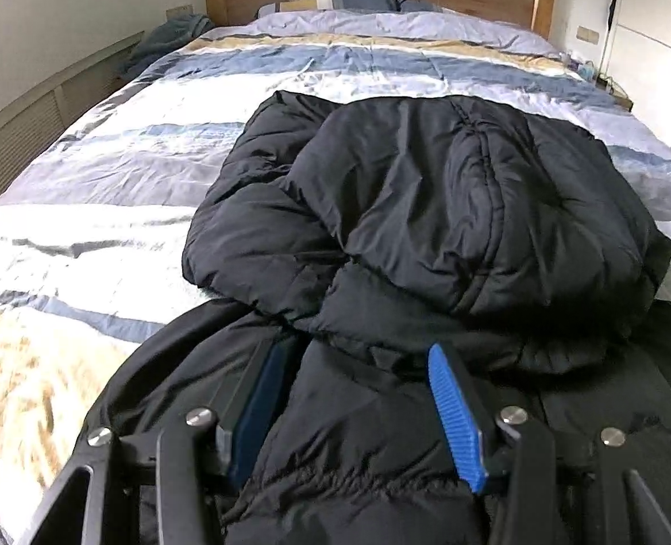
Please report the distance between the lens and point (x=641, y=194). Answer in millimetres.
430 millimetres
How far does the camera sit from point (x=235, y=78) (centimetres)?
79 centimetres
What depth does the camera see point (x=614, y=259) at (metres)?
0.16 metres
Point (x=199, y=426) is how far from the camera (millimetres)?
72 millimetres
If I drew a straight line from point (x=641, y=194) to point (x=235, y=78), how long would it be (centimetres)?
95 centimetres
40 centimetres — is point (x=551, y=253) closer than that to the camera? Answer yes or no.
yes
